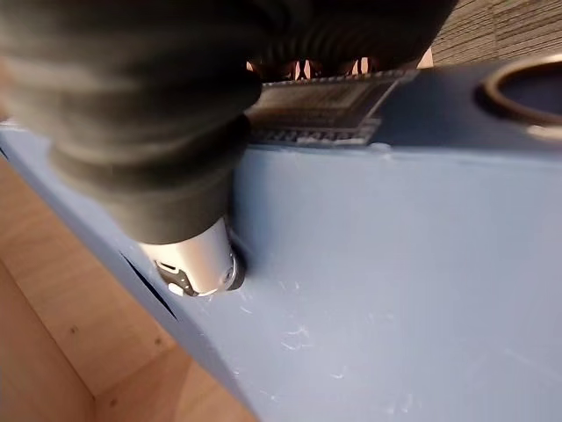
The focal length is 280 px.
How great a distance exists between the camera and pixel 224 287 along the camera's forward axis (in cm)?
9.7

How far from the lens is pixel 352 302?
0.255 feet

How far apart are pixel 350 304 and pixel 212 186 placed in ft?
0.164

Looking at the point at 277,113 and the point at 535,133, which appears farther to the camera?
the point at 277,113

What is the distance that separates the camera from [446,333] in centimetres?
6.4

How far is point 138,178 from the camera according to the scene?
2.42 inches

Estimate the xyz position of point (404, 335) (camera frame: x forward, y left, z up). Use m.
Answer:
(0.073, -0.036, -0.029)

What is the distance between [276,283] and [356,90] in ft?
0.208

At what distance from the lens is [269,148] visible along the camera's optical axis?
0.064 meters

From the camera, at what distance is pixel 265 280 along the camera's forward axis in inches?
3.91

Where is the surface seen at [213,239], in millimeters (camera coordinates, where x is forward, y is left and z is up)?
(84, 16, -5)

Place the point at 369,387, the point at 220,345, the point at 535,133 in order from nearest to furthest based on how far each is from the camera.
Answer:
1. the point at 535,133
2. the point at 369,387
3. the point at 220,345

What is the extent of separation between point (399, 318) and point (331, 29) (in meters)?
0.078

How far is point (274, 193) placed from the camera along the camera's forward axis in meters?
0.071

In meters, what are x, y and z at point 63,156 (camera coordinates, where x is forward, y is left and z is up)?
(0.062, 0.045, 0.015)

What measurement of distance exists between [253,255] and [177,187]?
40 millimetres

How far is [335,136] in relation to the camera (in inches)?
2.24

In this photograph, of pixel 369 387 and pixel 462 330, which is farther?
pixel 369 387

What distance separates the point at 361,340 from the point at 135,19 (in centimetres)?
9.4

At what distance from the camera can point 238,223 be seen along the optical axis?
0.089 metres

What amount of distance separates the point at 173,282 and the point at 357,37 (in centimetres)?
9.1

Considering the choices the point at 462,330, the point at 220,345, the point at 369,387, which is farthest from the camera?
the point at 220,345
